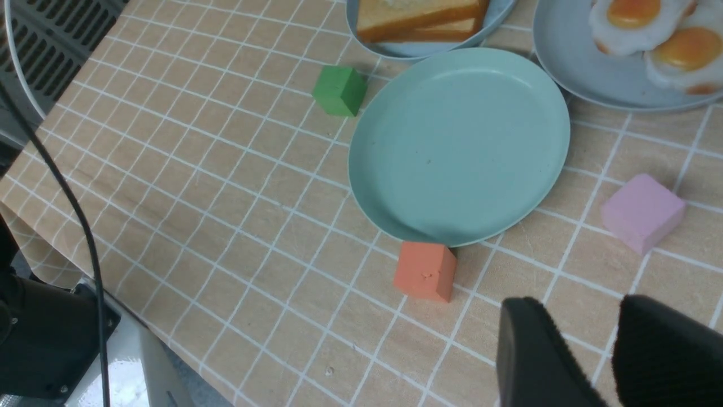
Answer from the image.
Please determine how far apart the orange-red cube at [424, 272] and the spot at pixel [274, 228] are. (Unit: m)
0.177m
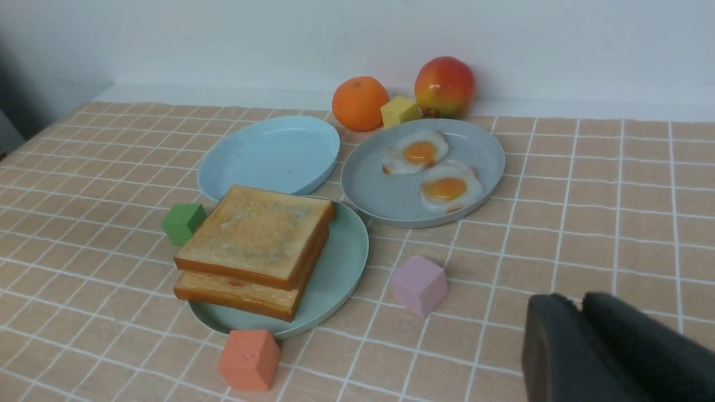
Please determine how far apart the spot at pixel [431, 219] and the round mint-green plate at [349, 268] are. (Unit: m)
0.095m
